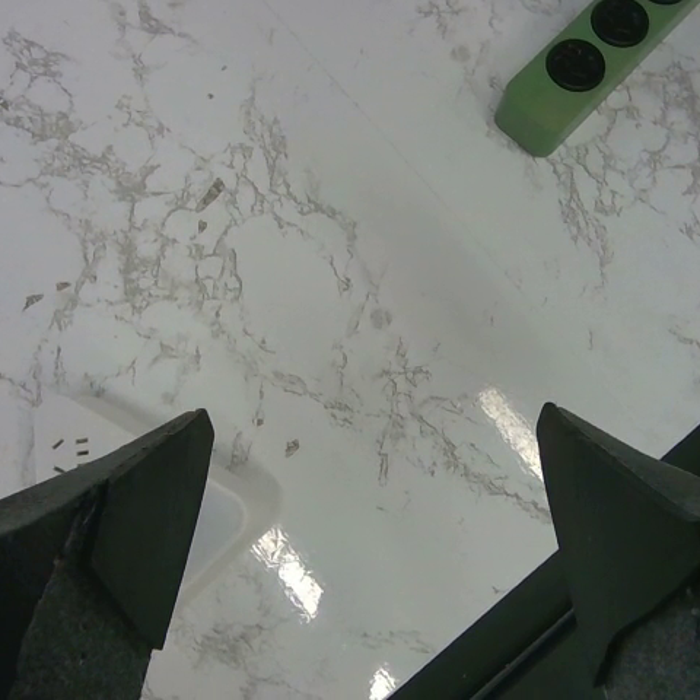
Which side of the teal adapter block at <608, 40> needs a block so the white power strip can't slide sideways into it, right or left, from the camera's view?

Left

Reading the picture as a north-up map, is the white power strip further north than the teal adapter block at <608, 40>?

No

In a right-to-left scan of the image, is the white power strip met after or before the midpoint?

After

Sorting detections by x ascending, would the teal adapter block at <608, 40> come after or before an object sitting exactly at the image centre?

After

